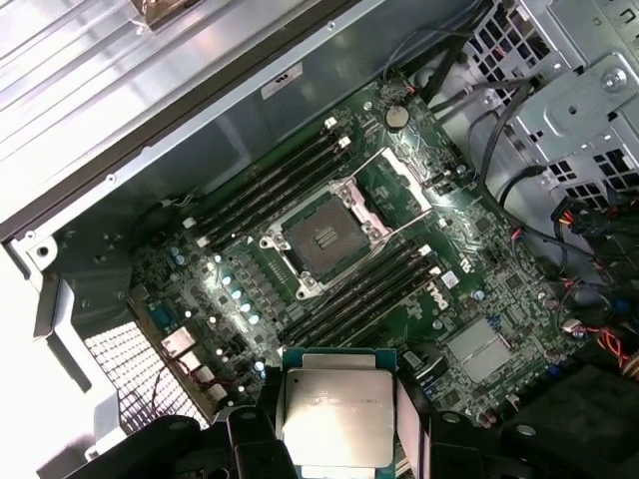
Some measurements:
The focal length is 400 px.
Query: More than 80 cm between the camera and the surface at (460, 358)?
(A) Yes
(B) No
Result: B
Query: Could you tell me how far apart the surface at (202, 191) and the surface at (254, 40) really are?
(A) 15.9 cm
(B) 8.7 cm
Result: A
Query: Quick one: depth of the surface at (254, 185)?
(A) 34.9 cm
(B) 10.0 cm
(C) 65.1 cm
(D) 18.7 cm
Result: A
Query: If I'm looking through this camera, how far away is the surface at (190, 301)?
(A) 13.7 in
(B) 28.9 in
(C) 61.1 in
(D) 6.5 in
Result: A
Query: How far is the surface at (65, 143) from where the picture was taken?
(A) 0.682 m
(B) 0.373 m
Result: B
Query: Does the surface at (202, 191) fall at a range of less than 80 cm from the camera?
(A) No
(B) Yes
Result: B
